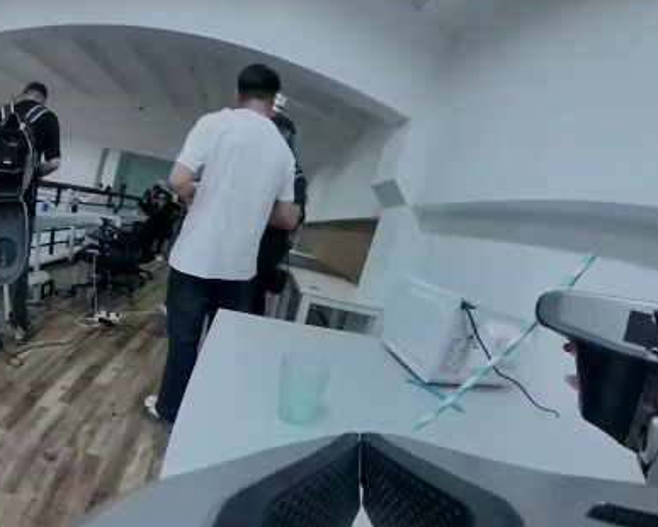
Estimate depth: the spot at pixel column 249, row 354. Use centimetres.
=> It's 52.6 centimetres away.
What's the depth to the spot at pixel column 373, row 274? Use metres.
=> That's 1.959 metres.
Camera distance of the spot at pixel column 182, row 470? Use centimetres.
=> Looks like 20.9 centimetres.
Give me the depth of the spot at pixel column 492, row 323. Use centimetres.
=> I'd estimate 59.1 centimetres.
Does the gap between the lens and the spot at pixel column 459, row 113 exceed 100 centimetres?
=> yes
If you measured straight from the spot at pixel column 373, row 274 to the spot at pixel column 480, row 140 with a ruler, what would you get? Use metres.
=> Straight line: 1.170 metres.
